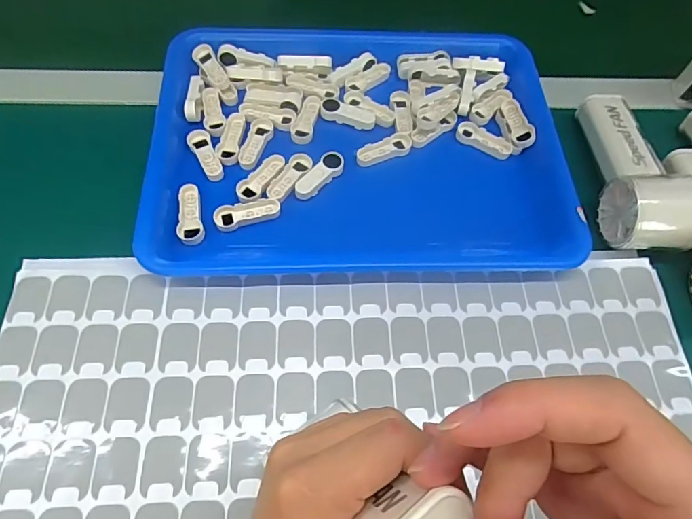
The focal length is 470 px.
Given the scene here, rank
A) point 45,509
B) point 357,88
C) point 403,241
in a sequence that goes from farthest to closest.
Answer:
1. point 357,88
2. point 403,241
3. point 45,509

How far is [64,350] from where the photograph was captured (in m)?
0.32

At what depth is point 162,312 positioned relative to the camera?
0.33 m

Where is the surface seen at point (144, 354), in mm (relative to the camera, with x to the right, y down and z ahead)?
(-135, 64, 317)

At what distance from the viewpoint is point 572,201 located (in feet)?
1.21

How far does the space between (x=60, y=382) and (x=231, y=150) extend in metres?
0.21

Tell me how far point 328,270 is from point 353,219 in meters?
0.06

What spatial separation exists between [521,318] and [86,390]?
302 millimetres

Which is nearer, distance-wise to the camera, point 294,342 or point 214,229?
point 294,342

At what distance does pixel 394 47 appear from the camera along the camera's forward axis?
455 mm

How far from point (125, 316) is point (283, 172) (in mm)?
163

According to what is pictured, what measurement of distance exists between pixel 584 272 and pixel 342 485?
282mm

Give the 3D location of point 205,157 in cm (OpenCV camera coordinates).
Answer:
(-11.6, -8.3, 38.8)

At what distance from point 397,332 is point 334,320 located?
0.04 meters

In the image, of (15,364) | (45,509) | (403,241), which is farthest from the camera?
(403,241)

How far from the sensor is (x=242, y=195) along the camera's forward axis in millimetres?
377

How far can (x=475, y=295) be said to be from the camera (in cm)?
35.3

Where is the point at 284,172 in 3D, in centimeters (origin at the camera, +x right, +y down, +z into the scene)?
(-5.1, -7.2, 38.9)

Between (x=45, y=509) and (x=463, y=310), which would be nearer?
(x=45, y=509)

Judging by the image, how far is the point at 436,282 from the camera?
0.35 metres

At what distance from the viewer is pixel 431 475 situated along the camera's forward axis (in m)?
0.16

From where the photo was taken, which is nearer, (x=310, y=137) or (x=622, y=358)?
(x=622, y=358)

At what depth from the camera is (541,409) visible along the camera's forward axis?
0.12 meters
